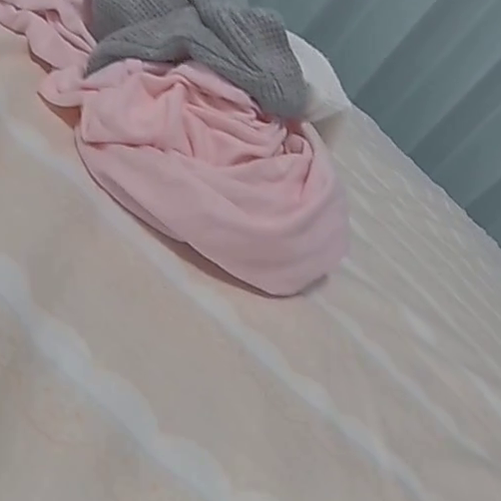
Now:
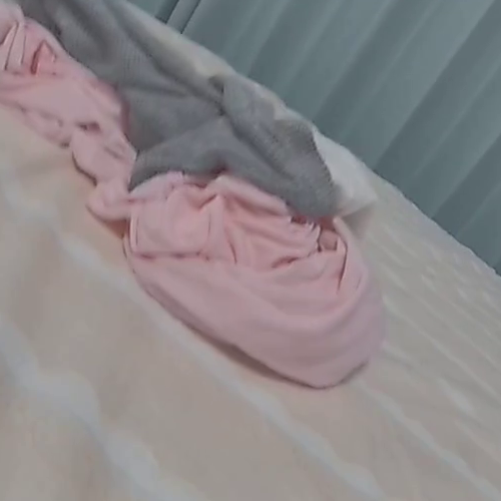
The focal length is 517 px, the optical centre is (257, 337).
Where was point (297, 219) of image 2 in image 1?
[262, 116]
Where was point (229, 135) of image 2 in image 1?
[195, 23]
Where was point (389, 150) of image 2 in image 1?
[369, 82]
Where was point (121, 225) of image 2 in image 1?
[72, 112]
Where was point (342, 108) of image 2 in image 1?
[324, 34]
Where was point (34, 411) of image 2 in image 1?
out of view
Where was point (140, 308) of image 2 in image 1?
[85, 197]
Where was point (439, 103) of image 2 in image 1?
[423, 39]
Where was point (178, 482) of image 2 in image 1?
[110, 375]
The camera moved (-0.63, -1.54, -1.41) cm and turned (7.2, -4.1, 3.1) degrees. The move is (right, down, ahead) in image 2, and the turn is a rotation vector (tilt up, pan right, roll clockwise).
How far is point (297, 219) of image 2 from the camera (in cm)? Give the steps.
In image 1: (262, 116)
Lens distortion: too large to triangulate
Depth by eye ~ 26.0 cm
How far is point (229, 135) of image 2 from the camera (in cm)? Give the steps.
In image 1: (195, 23)
Lens distortion: too large to triangulate
Depth by eye ~ 25.9 cm
